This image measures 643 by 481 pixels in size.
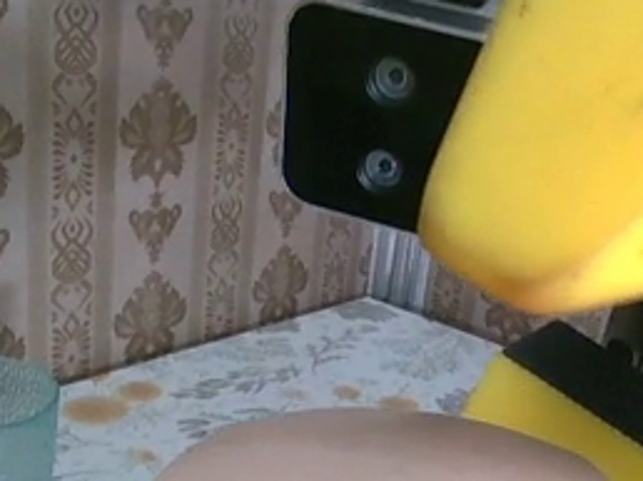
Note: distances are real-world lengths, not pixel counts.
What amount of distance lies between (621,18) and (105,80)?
1.936ft

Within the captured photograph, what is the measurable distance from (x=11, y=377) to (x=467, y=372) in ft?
1.314

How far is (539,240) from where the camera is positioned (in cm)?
7.4

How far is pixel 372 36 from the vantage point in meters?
0.172

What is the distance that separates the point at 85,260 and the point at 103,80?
0.386ft

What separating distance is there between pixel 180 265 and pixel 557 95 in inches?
26.11

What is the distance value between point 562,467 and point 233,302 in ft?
2.328

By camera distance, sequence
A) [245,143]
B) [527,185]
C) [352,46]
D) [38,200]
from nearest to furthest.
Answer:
[527,185]
[352,46]
[38,200]
[245,143]

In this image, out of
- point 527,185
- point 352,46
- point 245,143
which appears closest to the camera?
point 527,185

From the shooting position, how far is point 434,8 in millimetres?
174

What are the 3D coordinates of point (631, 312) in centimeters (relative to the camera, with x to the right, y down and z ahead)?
(5.5, 1.3, 16.8)

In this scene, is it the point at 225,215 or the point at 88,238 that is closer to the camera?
the point at 88,238

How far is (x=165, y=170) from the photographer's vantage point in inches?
27.42

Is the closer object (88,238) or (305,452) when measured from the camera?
(305,452)

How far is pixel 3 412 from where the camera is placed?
0.423 m

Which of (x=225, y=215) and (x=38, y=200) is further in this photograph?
(x=225, y=215)

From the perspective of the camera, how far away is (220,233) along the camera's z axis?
752 millimetres

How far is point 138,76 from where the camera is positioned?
65.8 centimetres

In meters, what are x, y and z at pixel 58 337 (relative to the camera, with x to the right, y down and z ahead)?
(-0.175, 0.066, 0.656)

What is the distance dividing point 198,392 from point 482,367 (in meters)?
0.233

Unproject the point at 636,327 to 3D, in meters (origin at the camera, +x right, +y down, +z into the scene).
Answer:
(0.055, 0.015, 0.167)

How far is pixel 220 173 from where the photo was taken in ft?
2.417

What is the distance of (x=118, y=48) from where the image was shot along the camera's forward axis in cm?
64.1
